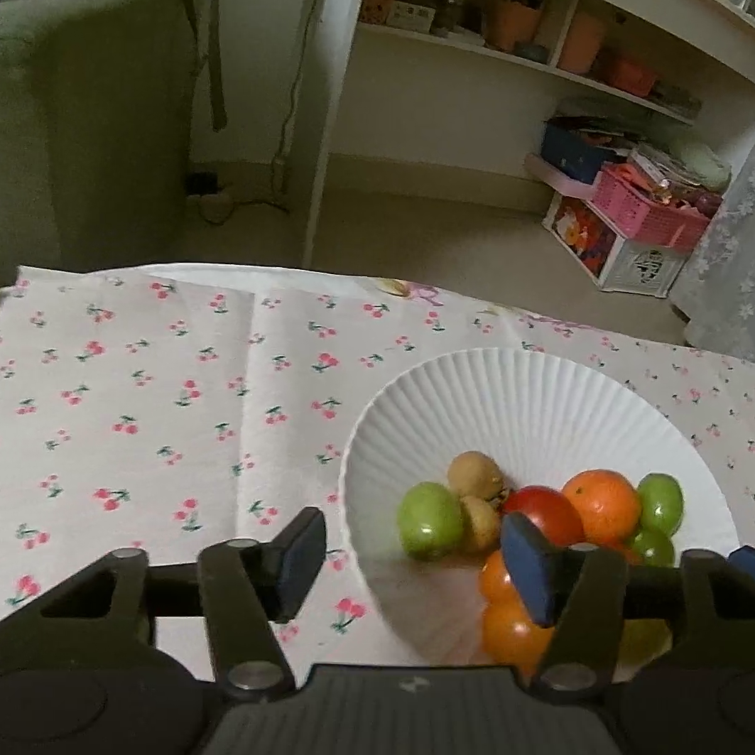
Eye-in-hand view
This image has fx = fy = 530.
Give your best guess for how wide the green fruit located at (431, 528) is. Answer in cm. My estimate is 2.6 centimeters.
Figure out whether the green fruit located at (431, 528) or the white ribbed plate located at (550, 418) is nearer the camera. Looks like the green fruit.
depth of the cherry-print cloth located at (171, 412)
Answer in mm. The cherry-print cloth located at (171, 412) sits about 268 millimeters away.
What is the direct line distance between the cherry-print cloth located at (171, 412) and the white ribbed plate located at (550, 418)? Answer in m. Roughly 0.211 meters in a straight line.
